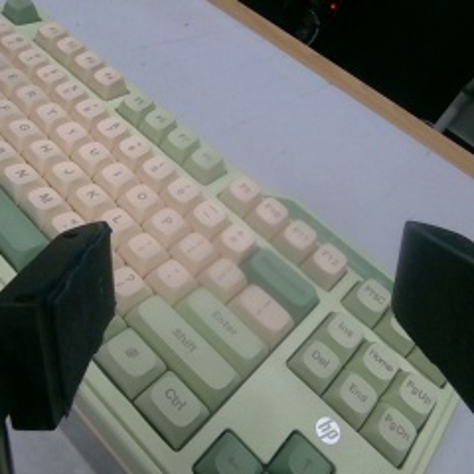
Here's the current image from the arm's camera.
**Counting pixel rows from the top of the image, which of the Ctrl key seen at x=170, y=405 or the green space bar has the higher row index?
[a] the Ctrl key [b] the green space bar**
[a] the Ctrl key

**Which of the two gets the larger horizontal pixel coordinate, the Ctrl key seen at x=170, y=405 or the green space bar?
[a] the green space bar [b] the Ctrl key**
[b] the Ctrl key

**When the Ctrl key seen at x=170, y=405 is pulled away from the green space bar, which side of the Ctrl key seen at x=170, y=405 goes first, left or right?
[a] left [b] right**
[b] right

